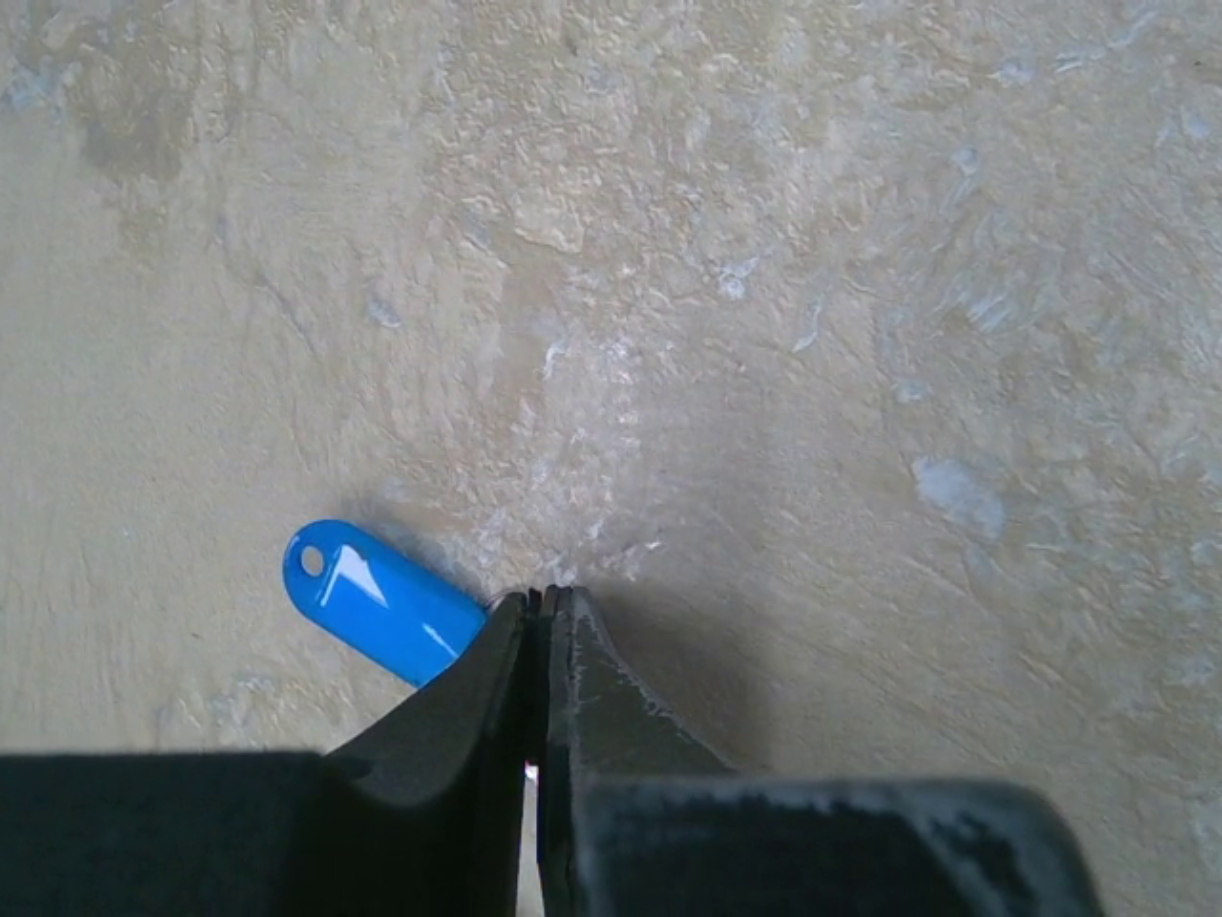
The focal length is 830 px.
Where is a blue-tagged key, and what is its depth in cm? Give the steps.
Pixel: (361, 597)
Endpoints: (347, 645), (404, 556)
Size in pixels = sqrt((404 - 347)**2 + (645 - 556)**2) = 106 px
Physical size ~ 2.0 cm
Depth = focal length * physical size / size in pixels = 830 * 2.0 / 106 = 15.7 cm
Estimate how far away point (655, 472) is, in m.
0.15
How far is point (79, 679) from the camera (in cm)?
20.4
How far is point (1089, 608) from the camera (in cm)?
12.3
